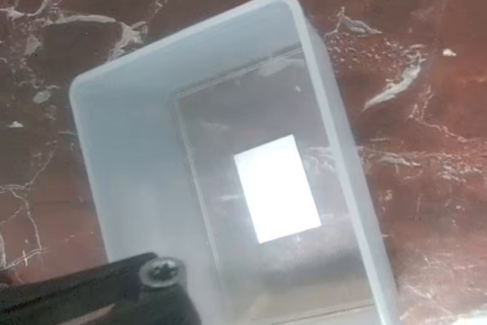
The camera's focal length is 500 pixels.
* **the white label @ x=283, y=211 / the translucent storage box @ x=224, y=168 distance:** 39 millimetres.
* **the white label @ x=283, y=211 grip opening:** 35 millimetres.
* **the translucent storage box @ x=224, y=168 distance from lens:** 270 millimetres.
